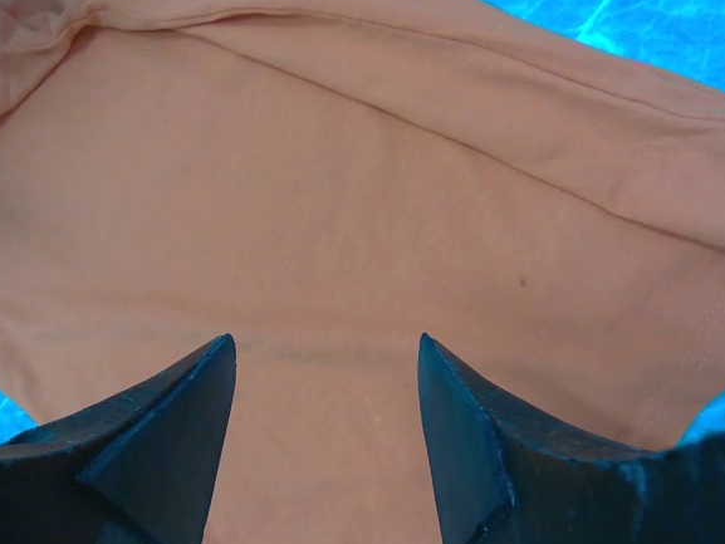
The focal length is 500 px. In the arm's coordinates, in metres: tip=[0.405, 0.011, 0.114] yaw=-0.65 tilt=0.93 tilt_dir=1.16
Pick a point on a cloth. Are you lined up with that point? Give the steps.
Cloth: pixel (324, 176)
Spot straight below the gripper: (396, 328)
Offset right in the picture ≈ -0.037 m
Offset up in the picture ≈ 0.078 m
Picture right, in the arm's axes = (cos(yaw), sin(yaw)) = (cos(-0.65), sin(-0.65)) = (0.796, -0.605)
Picture up, in the arm's axes = (-sin(yaw), cos(yaw)) = (0.605, 0.796)
Move = offset right × picture right + offset up × picture up = -0.037 × (0.796, -0.605) + 0.078 × (0.605, 0.796) = (0.018, 0.084) m
New position = tip + move = (0.405, 0.011) + (0.018, 0.084) = (0.423, 0.095) m
Length of the move = √(0.018² + 0.084²) = 0.086 m
Lined up (within 0.02 m)? 0.086 ≥ 0.02, so no
